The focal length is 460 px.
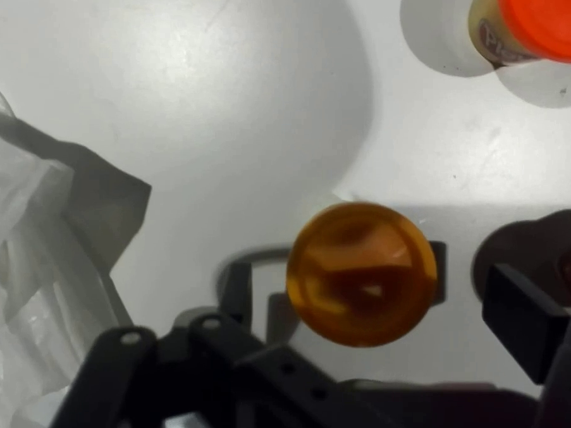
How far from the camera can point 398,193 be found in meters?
0.21

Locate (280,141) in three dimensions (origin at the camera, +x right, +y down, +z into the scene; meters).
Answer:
(-0.002, -0.032, 0.205)

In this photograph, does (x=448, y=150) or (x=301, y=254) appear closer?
(x=301, y=254)

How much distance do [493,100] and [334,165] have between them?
0.236 ft

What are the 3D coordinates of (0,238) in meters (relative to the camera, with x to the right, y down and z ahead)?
(-0.094, 0.008, 0.152)

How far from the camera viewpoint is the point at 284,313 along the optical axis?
0.714 ft

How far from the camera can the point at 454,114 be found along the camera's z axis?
0.653 feet

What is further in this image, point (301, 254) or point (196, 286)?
point (196, 286)

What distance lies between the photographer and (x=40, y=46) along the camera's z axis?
0.675 feet

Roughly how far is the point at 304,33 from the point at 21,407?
0.633 ft

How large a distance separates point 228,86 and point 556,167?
0.477 feet

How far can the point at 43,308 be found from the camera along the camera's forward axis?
0.18m

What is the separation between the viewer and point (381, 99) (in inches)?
7.87

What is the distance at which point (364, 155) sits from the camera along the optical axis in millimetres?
204

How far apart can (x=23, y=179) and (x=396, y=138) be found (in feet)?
0.48

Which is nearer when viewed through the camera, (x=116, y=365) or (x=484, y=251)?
(x=116, y=365)

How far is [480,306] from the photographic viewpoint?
21.1 centimetres
